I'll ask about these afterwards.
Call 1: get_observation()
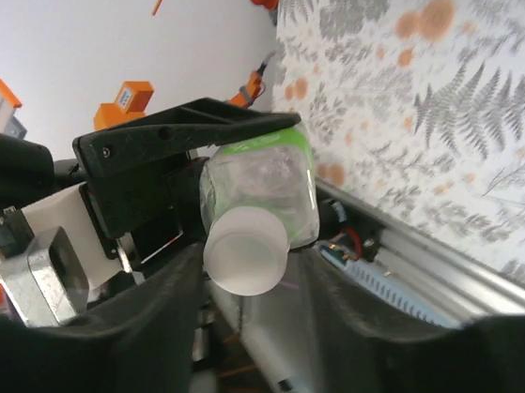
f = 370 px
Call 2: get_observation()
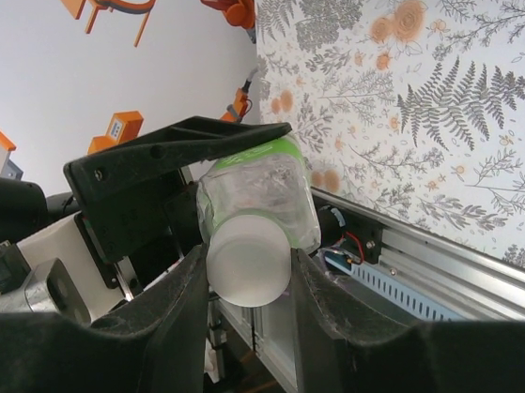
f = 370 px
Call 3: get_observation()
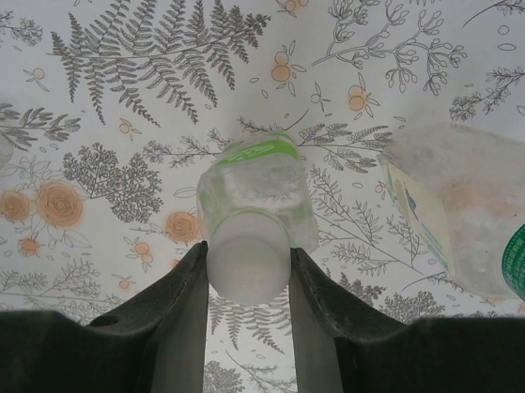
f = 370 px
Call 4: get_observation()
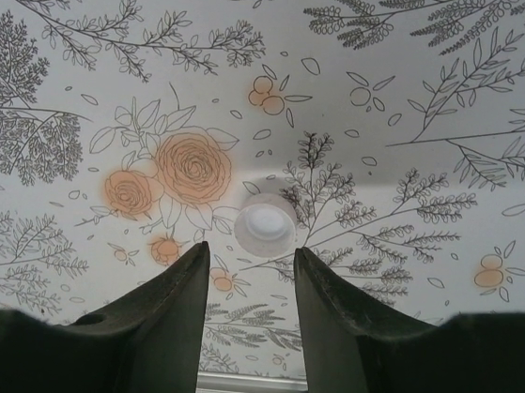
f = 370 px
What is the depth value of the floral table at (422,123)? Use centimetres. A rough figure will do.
16cm
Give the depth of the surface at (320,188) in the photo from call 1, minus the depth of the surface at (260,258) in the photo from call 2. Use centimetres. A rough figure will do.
54cm
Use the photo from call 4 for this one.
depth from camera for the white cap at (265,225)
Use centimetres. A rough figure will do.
18cm
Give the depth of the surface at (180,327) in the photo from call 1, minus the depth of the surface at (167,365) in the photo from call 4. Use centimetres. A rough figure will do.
3cm
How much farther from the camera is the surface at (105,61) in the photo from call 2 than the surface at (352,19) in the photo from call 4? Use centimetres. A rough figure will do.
53cm
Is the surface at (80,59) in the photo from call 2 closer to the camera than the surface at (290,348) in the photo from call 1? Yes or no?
yes
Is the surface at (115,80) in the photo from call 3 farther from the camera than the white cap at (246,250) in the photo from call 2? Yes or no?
yes
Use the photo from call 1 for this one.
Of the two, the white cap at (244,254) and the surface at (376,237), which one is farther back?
the surface at (376,237)
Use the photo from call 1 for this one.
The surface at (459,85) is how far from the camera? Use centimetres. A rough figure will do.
42cm
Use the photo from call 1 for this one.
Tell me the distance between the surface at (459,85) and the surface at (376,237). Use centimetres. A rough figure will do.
24cm
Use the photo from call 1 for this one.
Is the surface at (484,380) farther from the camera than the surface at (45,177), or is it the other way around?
the surface at (45,177)
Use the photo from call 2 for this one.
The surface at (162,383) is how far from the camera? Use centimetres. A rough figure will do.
7cm
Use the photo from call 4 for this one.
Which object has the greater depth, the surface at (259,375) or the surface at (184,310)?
the surface at (259,375)
